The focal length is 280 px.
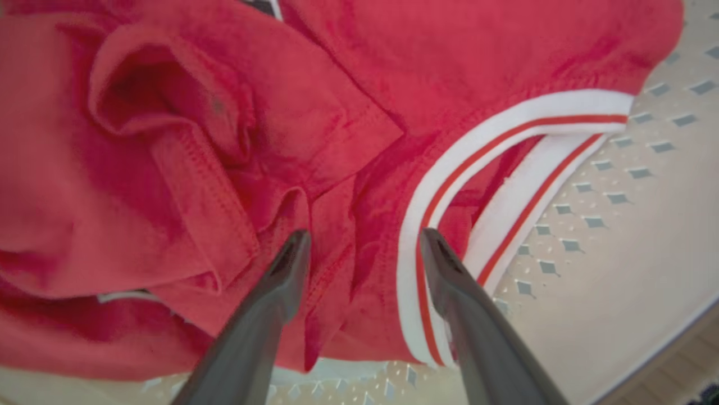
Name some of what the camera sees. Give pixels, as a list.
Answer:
- white striped hem [561, 103]
- red clothes [196, 141]

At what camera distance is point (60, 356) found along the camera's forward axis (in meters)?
0.095
